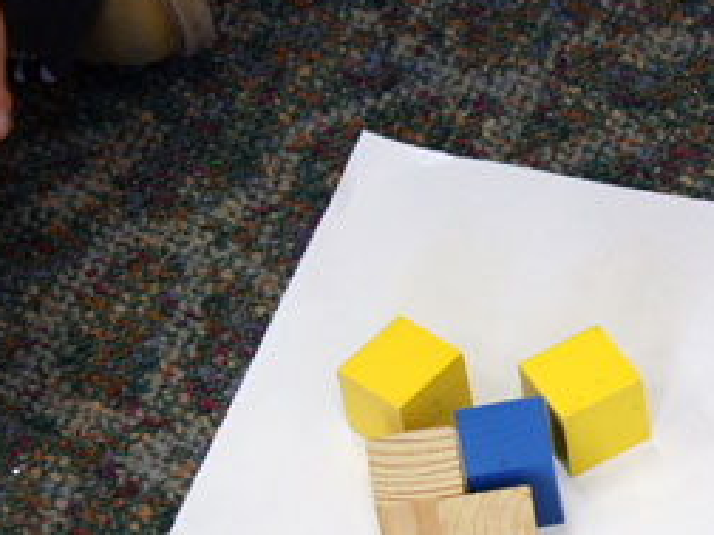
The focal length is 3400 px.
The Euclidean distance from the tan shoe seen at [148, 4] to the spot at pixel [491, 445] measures 24 centimeters.
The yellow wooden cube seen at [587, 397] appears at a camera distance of 113 centimeters.
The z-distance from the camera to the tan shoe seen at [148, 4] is 124 centimeters.
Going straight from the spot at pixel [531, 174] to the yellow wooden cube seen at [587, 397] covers 14 centimeters.
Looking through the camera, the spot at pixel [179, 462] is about 117 centimeters away.
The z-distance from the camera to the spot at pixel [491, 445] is 112 centimeters.
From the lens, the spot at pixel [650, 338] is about 119 centimeters away.
